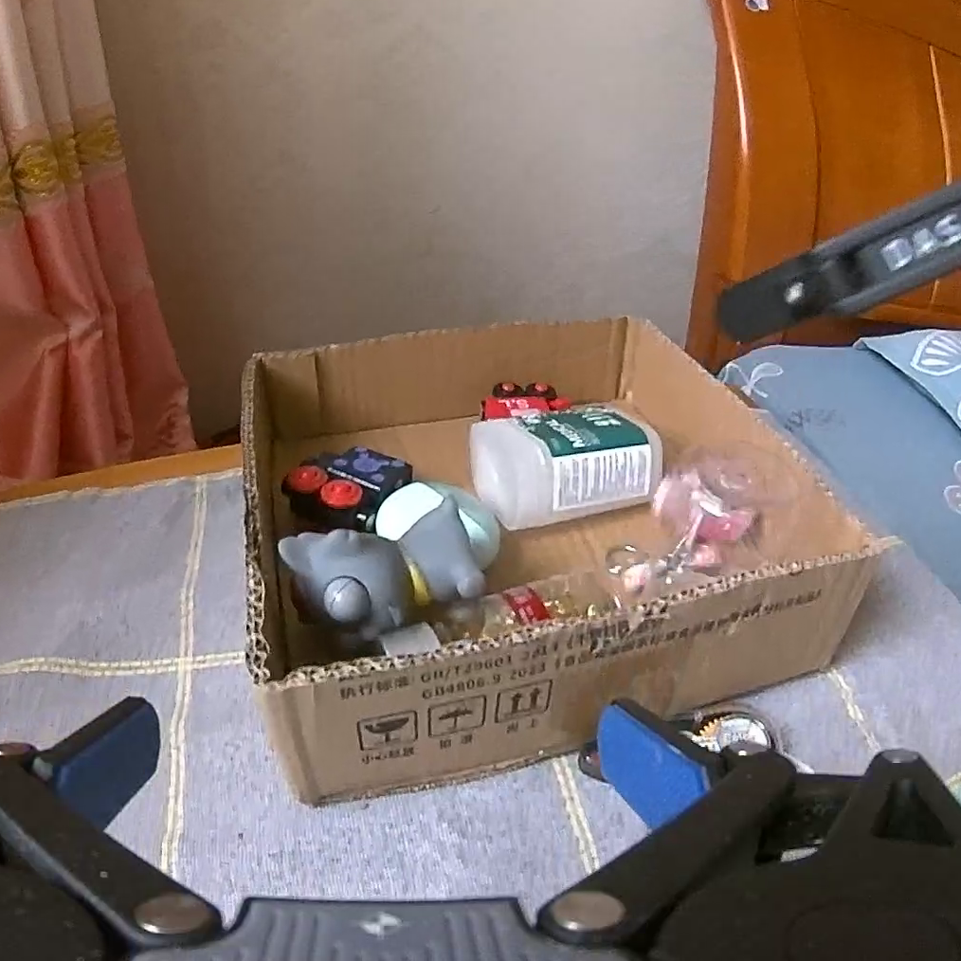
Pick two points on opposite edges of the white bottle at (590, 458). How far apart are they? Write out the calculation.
True span ≈ 9.6 cm
Endpoints: (473, 479), (660, 447)
Span in the image = √((660 - 473)² + (479 - 447)²) = 190 px
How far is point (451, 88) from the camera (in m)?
0.74
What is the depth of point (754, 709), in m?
0.27
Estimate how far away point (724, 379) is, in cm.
77.9
